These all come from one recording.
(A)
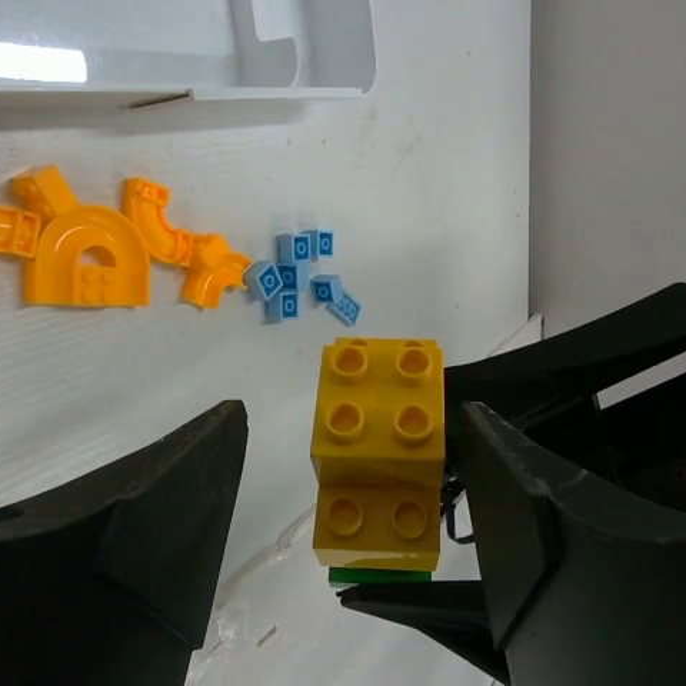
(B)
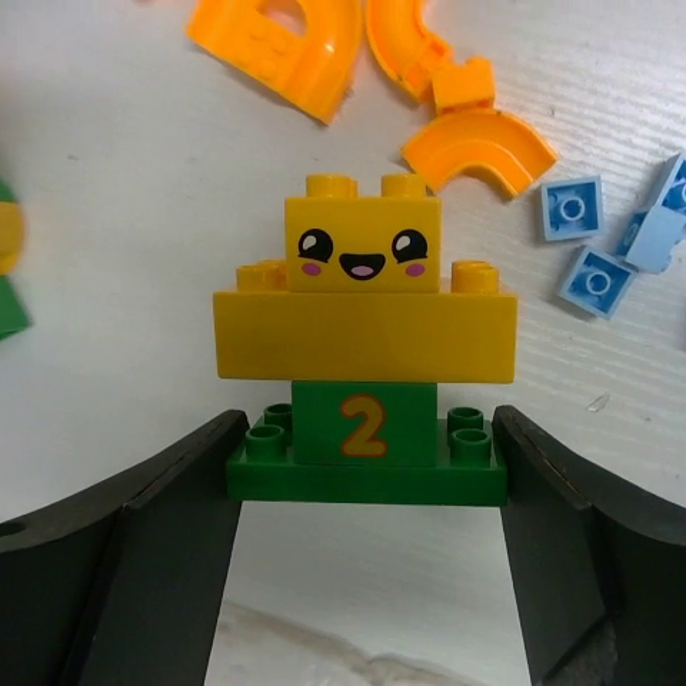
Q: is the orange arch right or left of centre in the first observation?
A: Left
